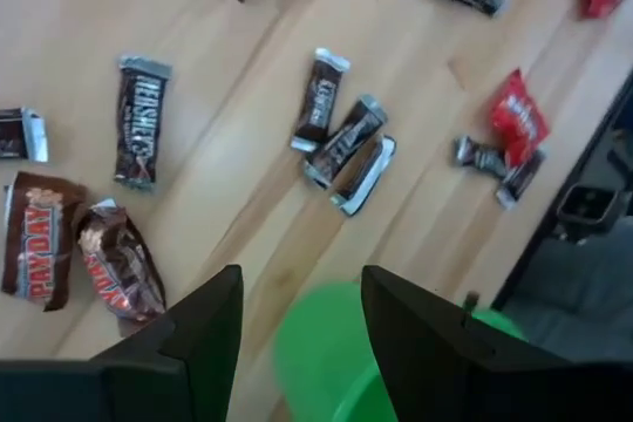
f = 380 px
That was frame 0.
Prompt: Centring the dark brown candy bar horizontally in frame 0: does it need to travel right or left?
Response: right

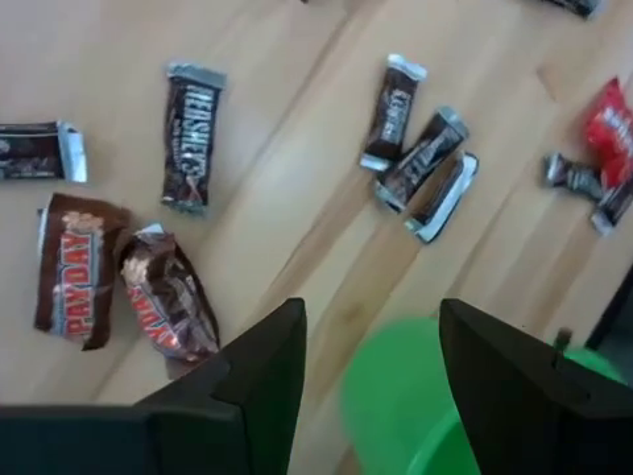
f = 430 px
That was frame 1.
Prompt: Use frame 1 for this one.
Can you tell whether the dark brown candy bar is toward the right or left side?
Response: left

